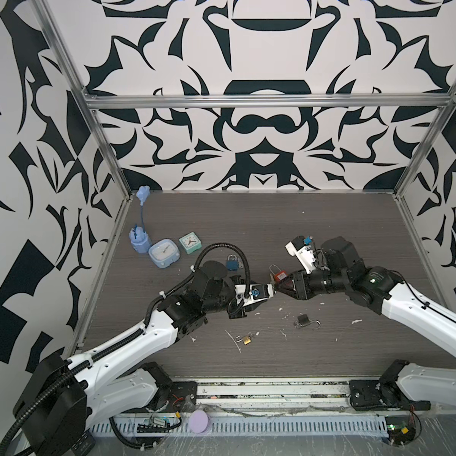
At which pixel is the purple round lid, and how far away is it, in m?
(198, 418), 0.645 m
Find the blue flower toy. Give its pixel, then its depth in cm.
(140, 242), 99.9 cm
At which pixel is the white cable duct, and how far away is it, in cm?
(103, 427), 71.2 cm
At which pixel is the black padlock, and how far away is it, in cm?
(303, 320), 88.5 cm
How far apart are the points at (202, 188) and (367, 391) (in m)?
0.94
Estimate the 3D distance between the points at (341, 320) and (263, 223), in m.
0.47
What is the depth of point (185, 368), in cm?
80.8
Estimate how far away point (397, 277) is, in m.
0.56
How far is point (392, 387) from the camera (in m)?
0.66
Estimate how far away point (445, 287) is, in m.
1.00
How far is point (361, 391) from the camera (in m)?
0.76
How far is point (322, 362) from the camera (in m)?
0.82
